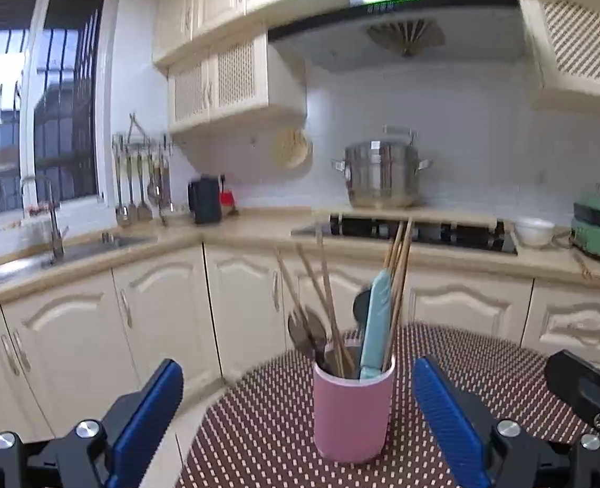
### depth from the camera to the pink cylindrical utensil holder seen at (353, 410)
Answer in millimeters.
Looks like 267 mm.

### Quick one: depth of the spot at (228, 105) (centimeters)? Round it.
Roughly 146 cm from the viewpoint.

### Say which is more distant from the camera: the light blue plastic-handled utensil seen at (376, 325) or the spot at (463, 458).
Farther: the light blue plastic-handled utensil seen at (376, 325)

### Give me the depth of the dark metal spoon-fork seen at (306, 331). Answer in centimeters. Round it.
It's about 30 cm away.

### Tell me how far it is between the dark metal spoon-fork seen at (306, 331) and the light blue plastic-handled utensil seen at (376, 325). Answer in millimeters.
I'd say 70 mm.

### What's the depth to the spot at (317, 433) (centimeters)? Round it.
Roughly 30 cm from the viewpoint.

